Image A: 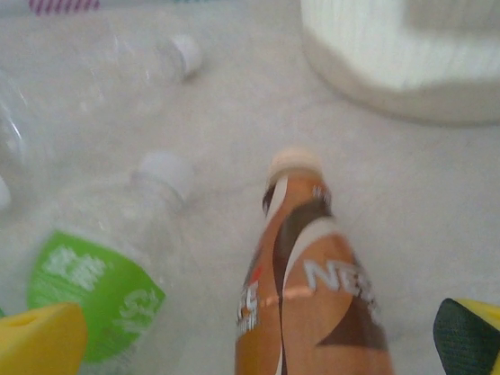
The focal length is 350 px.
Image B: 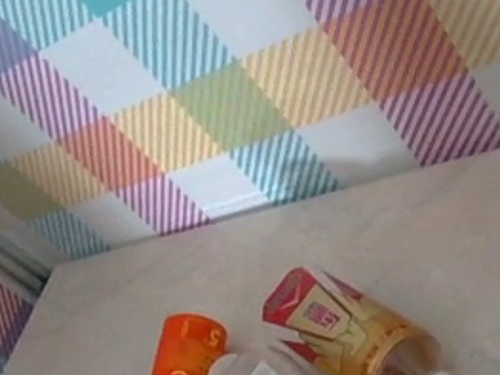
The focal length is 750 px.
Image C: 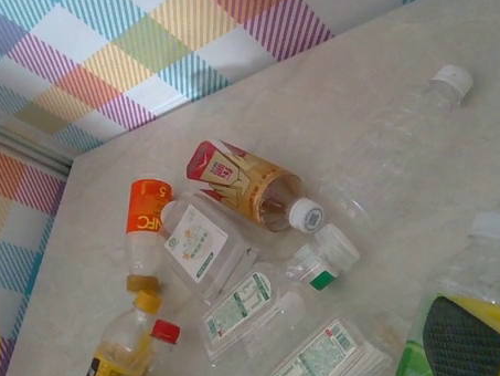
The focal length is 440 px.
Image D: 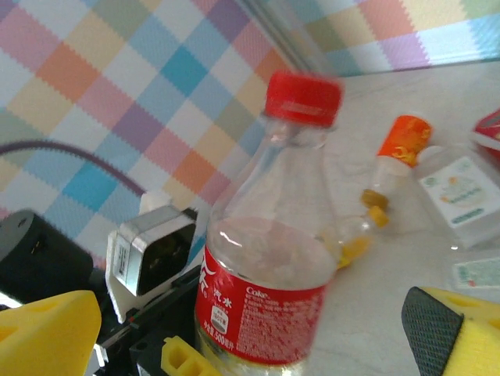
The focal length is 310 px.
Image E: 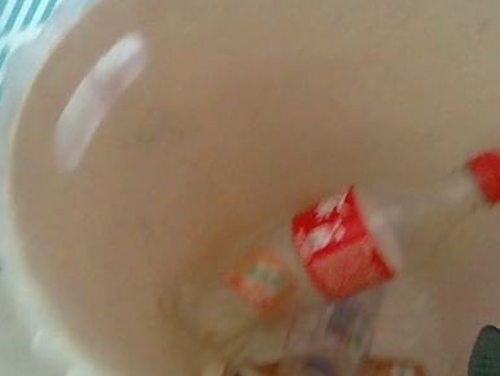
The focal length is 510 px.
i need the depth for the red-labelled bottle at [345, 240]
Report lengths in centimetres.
30.4 centimetres

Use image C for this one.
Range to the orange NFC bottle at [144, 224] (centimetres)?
56.2 centimetres

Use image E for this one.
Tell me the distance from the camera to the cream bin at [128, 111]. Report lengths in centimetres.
28.9 centimetres

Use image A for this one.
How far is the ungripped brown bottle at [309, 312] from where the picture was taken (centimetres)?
11.9 centimetres

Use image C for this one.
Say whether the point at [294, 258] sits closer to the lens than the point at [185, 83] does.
yes

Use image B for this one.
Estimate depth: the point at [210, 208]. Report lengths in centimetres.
82.8 centimetres

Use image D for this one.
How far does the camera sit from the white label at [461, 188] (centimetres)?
35.5 centimetres

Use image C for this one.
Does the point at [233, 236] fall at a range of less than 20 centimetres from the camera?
no

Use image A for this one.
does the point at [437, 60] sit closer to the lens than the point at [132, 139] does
yes

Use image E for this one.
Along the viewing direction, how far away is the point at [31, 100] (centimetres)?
21.2 centimetres

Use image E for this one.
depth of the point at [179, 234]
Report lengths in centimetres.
37.5 centimetres

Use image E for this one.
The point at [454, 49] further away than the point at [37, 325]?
yes

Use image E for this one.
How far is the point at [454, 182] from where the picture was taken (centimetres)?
30.2 centimetres

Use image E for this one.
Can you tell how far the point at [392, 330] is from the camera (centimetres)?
41.6 centimetres

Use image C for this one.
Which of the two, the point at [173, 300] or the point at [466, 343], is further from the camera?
the point at [173, 300]

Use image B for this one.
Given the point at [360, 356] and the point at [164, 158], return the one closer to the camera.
the point at [360, 356]

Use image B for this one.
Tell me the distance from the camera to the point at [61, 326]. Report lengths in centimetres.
90.0 centimetres

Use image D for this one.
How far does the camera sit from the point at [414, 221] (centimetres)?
42.7 centimetres

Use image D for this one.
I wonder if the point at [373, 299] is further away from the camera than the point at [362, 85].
no

